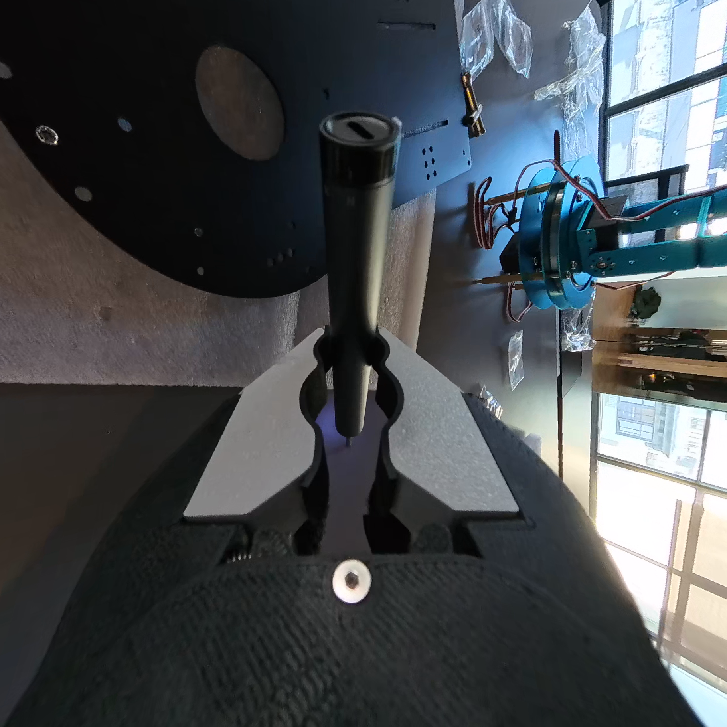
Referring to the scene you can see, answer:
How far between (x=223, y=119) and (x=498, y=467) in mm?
174

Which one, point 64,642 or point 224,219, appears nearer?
point 64,642

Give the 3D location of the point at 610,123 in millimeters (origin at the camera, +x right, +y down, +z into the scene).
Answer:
(1982, -1930, 2585)

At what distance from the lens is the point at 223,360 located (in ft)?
0.513

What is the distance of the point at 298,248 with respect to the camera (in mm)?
169

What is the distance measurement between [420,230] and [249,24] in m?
0.147

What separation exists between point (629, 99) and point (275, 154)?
365.0cm

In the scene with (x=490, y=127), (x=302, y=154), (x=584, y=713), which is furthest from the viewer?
(x=490, y=127)

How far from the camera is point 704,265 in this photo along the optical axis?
21.9cm

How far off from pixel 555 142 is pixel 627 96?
3265 millimetres

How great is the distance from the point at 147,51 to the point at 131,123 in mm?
28

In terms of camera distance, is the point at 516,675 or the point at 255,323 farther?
the point at 255,323

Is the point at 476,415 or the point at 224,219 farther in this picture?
the point at 224,219

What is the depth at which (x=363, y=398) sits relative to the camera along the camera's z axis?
0.142 metres

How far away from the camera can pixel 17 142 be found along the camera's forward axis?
0.098m

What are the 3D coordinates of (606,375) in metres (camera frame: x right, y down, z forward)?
(2.027, 0.097, 2.728)

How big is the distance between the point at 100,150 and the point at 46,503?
13.2 centimetres

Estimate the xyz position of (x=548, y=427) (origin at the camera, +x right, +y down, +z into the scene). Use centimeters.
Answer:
(28.0, 9.7, 49.4)

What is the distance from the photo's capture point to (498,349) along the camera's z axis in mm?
357

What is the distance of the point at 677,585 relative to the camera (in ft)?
11.900

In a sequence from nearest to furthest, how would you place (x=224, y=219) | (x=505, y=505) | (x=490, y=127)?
(x=505, y=505), (x=224, y=219), (x=490, y=127)

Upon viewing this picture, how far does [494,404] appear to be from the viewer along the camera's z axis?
14.13 inches

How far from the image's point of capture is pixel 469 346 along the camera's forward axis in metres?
0.314
